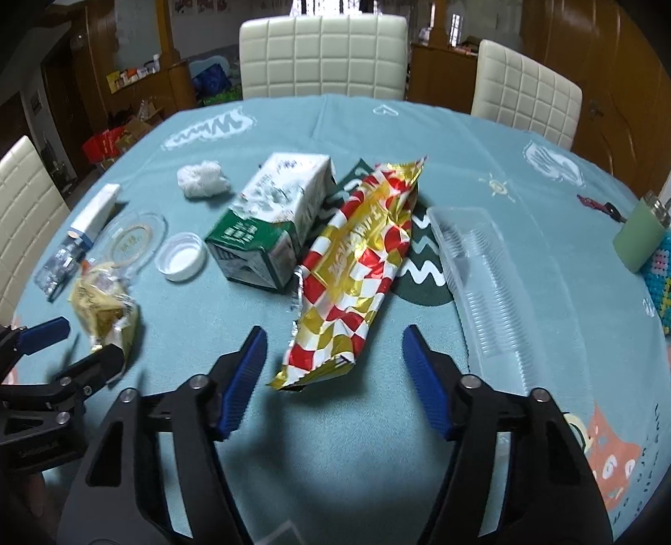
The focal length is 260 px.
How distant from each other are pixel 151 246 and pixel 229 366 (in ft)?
0.558

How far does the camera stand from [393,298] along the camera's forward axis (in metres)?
0.158

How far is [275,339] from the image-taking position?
0.463ft

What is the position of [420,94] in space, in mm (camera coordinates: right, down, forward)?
(213, -432, 510)

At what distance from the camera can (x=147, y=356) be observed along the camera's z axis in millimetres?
128

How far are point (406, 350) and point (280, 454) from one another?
82 mm

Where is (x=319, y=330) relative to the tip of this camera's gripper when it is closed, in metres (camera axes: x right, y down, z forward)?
(-0.009, -0.007, -0.008)

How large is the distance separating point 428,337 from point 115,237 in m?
0.297

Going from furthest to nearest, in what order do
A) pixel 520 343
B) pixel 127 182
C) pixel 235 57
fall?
pixel 235 57
pixel 127 182
pixel 520 343

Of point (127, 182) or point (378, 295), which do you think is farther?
point (127, 182)

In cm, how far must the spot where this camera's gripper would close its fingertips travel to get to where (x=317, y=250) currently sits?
5.1

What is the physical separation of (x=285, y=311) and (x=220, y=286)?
5.0 centimetres

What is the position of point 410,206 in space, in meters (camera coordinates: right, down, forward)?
(0.060, -0.050, 0.198)

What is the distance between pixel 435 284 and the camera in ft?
0.539

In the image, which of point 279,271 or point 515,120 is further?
point 515,120

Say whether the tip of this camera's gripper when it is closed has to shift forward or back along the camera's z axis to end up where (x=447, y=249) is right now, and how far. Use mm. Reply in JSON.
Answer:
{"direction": "forward", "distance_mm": 47}

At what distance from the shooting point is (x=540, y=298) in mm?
154

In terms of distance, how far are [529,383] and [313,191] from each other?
19.0cm

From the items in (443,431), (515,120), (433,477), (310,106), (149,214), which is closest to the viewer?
(443,431)

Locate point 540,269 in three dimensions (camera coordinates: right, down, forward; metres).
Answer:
(0.177, 0.000, 0.171)

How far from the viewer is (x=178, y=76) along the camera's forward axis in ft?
4.391

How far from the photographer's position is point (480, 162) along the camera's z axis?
0.900ft

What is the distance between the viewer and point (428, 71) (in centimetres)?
46.7

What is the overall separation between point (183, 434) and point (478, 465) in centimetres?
7.6

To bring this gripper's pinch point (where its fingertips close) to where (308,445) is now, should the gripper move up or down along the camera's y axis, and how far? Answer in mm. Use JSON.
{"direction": "down", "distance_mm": 50}

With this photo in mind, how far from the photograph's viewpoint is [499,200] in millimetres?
226

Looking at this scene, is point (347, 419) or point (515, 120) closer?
point (347, 419)
